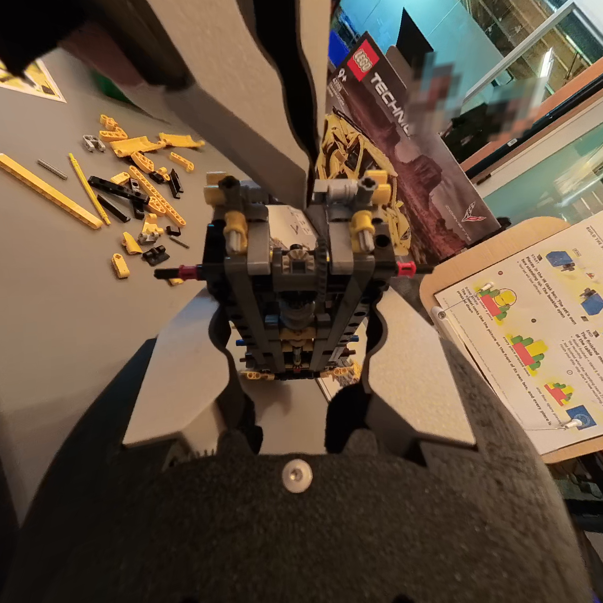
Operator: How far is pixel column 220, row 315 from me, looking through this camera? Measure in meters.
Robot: Estimated at 0.101 m.
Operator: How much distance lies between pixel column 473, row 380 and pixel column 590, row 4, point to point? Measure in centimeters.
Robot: Roughly 442.6 cm in a straight line.
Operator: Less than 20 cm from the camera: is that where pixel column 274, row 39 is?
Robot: Yes.
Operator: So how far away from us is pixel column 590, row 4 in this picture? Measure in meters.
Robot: Approximately 2.332 m.
